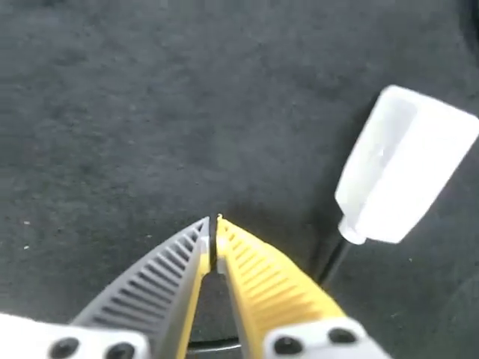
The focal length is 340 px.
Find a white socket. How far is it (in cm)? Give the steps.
Pixel: (404, 176)
Endpoints: (353, 148), (439, 192)
Apparent size = sqrt((439 - 353)^2 + (192 - 148)^2) = 97 px
Actual size: about 3.2 cm
Depth = focal length * actual size / apparent size = 340 * 3.2 / 97 = 11.2 cm
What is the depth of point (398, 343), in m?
0.178
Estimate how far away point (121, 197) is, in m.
0.141
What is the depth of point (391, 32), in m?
0.116
